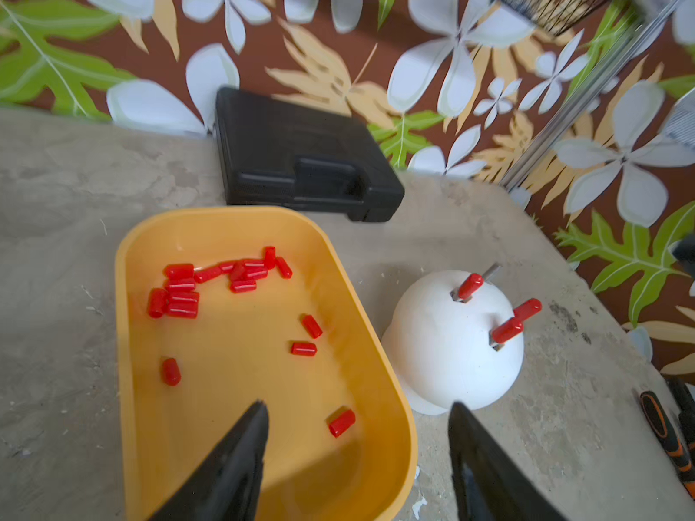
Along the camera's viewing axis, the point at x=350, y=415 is 9.8 in out.
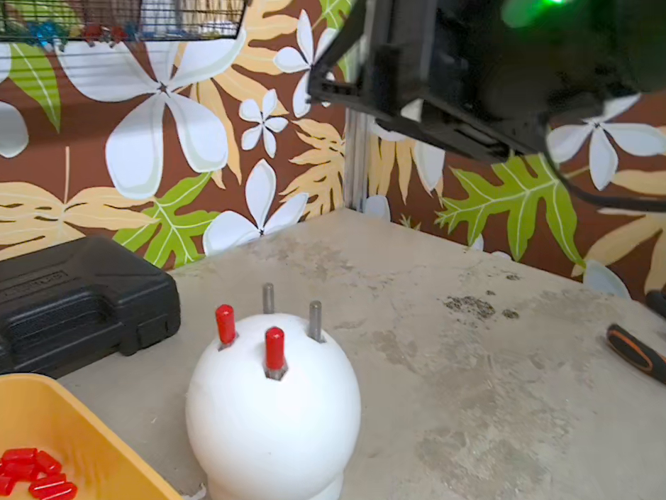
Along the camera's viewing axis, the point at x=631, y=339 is 19.3 in out.
